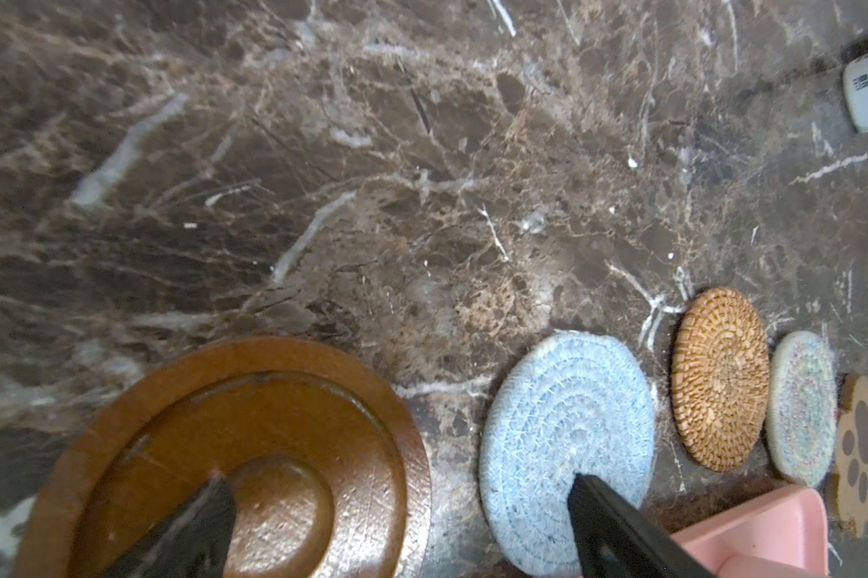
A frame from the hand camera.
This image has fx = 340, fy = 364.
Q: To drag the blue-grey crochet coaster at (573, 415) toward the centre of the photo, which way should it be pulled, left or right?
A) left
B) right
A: A
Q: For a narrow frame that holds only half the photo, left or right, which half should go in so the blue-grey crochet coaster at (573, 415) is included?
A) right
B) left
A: A
